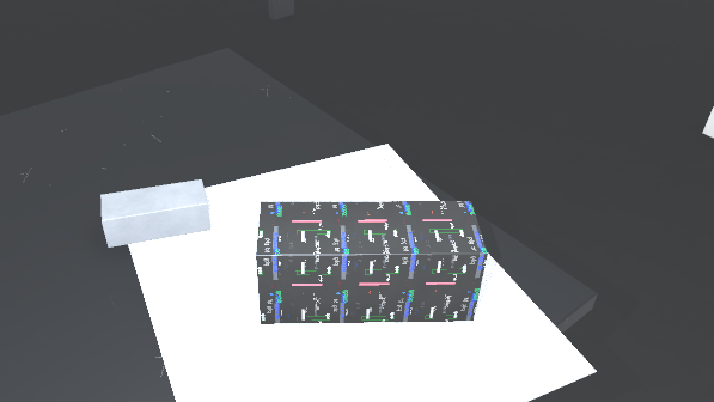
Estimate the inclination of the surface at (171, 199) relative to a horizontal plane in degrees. Roughly 0 degrees
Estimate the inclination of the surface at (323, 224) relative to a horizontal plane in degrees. Roughly 0 degrees
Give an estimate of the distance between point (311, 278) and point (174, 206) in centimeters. Roughly 21.2 centimeters
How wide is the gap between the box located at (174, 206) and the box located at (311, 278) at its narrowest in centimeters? Roughly 9.4 centimeters
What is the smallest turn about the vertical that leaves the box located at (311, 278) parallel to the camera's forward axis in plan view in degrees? Roughly 85 degrees
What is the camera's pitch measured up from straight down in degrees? Roughly 52 degrees
